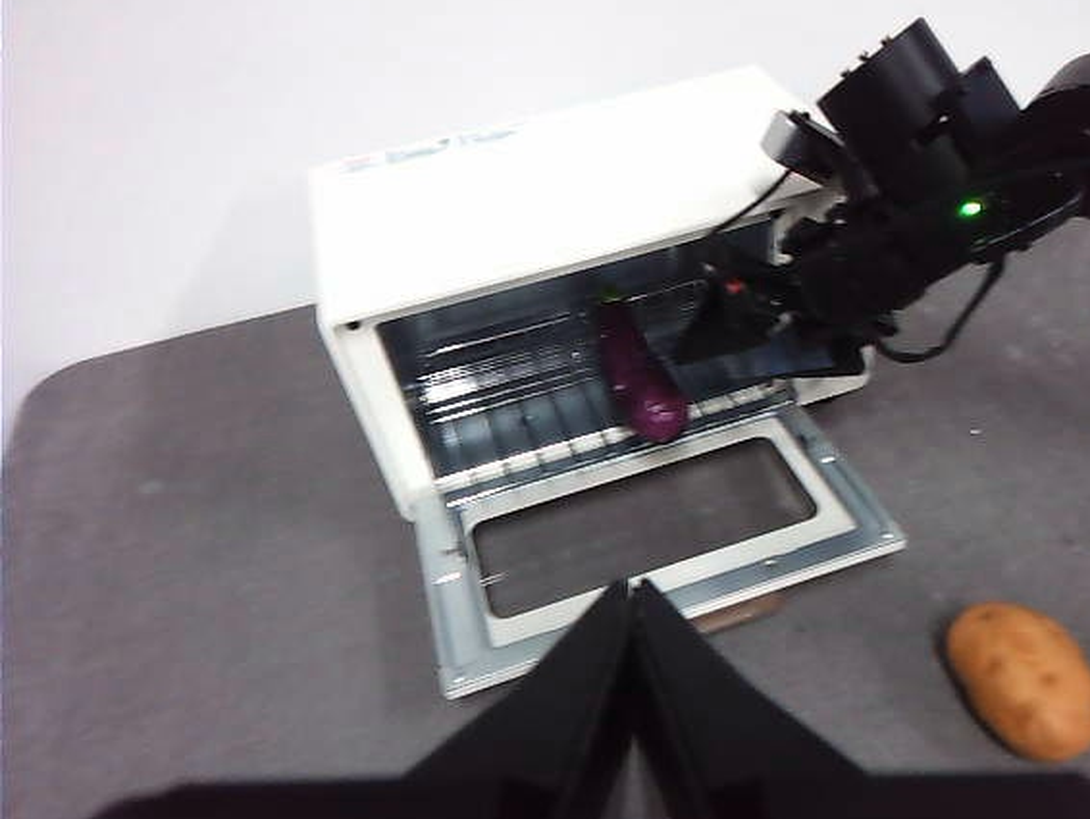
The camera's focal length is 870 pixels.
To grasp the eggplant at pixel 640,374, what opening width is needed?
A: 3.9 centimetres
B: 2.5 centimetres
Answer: A
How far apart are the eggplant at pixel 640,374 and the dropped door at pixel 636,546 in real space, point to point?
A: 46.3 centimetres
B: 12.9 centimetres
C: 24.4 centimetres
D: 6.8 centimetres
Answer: B
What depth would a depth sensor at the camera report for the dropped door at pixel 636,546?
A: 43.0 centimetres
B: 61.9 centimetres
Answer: B
